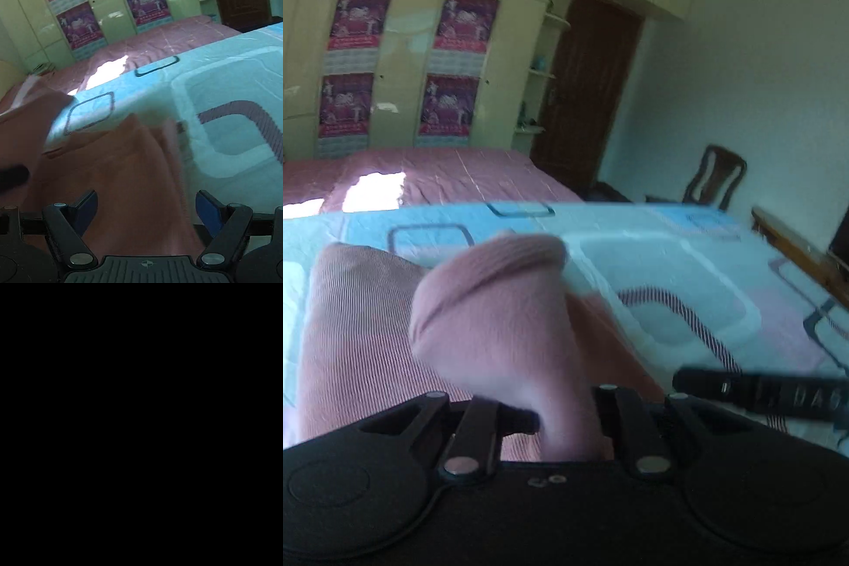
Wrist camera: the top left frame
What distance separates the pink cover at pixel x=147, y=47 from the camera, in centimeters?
About 137.7 cm
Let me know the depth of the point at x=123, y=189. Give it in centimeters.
About 24.3 cm
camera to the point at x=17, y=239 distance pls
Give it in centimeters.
About 6.1 cm
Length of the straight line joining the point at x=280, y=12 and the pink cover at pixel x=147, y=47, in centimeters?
About 248.8 cm
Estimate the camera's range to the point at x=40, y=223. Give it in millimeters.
About 83 mm
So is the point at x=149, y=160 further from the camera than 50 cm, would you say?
Nope
